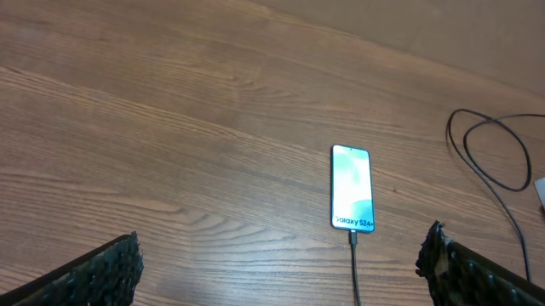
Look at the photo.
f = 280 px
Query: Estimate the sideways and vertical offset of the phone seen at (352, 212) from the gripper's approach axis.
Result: 5.3 inches right and 8.8 inches down
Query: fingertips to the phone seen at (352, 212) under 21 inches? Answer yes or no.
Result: yes
